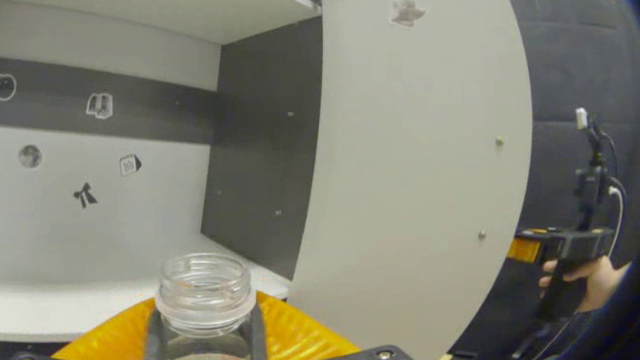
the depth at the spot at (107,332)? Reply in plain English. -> The range from the camera to the spot at (107,332) is 8.3 cm.
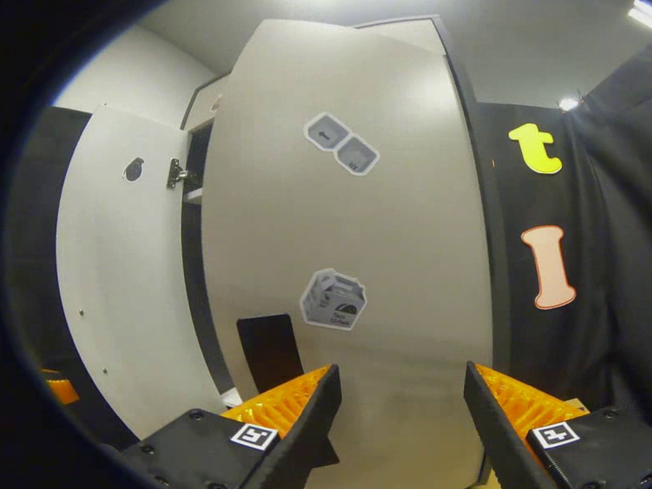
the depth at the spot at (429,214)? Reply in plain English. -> The range from the camera to the spot at (429,214) is 22.9 cm.
